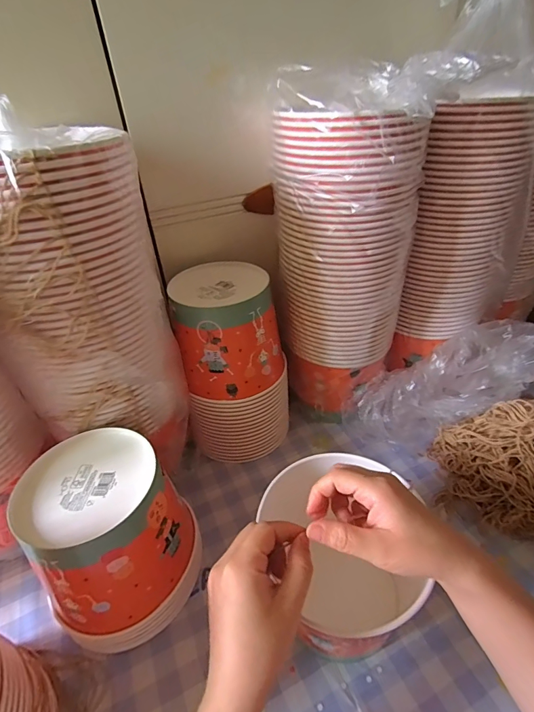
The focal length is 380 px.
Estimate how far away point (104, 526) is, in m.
0.327
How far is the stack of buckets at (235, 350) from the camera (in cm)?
55.0
